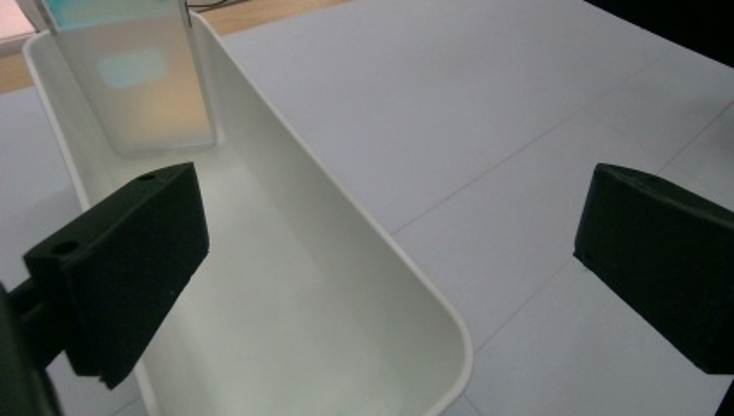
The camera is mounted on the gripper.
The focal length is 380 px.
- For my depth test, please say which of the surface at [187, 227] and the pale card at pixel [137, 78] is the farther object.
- The pale card at pixel [137, 78].
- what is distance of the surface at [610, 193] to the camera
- 3.0 inches.
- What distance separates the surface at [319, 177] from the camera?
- 7.0 inches.
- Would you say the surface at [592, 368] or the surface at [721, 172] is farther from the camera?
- The surface at [721, 172].
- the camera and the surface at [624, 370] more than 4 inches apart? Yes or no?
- Yes.
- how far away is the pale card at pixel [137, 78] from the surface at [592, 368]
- 13.3 inches.
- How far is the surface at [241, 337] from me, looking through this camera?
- 8.3 inches.
